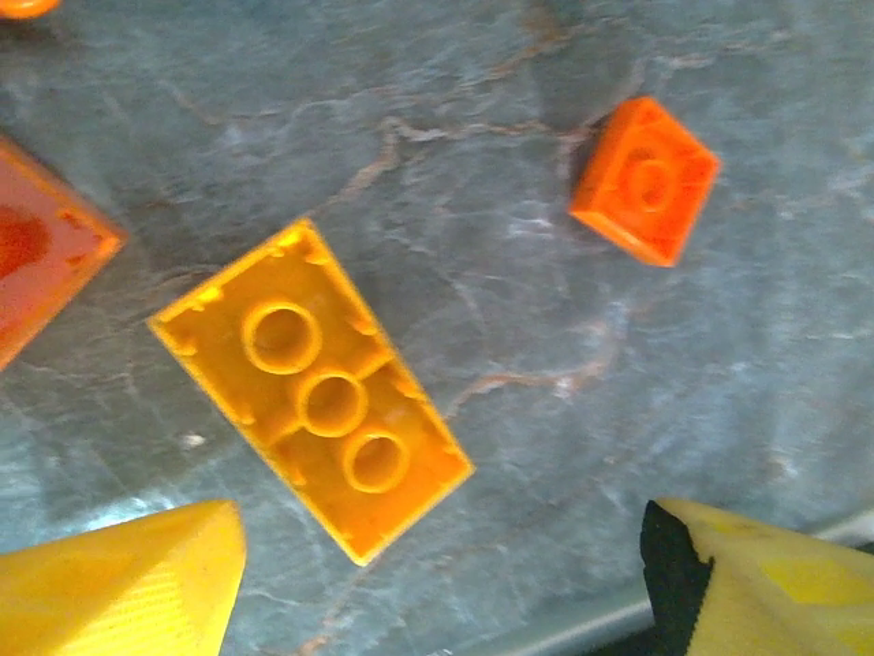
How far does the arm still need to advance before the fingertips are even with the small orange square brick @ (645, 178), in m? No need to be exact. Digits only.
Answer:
0.07
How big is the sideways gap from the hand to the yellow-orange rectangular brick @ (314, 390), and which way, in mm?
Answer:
left by 25
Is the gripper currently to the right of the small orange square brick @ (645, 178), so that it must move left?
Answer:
No.
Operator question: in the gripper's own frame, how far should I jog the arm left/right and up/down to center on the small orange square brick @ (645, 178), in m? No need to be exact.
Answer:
right by 0.05; up by 0.05
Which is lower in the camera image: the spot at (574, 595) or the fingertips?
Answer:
The spot at (574, 595).
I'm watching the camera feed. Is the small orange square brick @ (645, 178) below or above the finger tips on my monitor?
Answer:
Above.
